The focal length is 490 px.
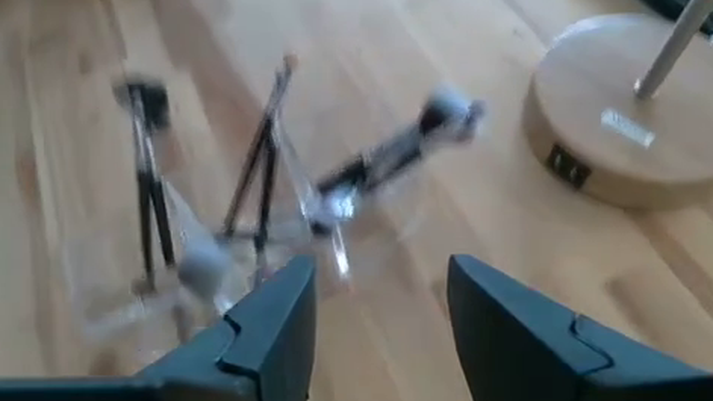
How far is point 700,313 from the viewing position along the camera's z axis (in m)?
0.280

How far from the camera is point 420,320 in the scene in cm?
28.9

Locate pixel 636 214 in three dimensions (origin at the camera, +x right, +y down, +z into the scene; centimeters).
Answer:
(17.6, 0.8, 31.2)

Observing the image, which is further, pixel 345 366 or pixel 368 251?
pixel 368 251

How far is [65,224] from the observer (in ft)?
1.101

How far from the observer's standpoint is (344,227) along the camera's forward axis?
1.054ft

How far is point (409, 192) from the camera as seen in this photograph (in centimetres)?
33.1

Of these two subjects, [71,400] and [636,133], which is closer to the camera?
[71,400]

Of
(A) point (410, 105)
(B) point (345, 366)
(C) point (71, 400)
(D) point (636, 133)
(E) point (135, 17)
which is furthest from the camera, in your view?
(E) point (135, 17)

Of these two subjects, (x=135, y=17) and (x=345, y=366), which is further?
(x=135, y=17)

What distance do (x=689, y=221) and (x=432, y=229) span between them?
158mm

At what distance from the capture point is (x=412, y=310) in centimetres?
29.2

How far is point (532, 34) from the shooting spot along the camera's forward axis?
0.392 m

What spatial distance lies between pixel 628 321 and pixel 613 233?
0.055m

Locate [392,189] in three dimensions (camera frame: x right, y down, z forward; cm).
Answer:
(2.4, -0.7, 33.3)

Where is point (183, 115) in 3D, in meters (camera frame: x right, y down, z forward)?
(-0.135, -0.066, 0.377)

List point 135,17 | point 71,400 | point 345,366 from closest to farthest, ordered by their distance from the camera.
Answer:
1. point 71,400
2. point 345,366
3. point 135,17

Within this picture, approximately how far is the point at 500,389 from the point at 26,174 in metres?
0.393

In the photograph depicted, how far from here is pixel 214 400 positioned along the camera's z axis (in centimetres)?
4.5

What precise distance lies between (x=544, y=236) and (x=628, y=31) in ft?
0.540

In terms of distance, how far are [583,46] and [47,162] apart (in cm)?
40.1

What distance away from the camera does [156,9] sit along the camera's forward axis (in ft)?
1.447

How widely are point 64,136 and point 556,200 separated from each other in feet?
1.200
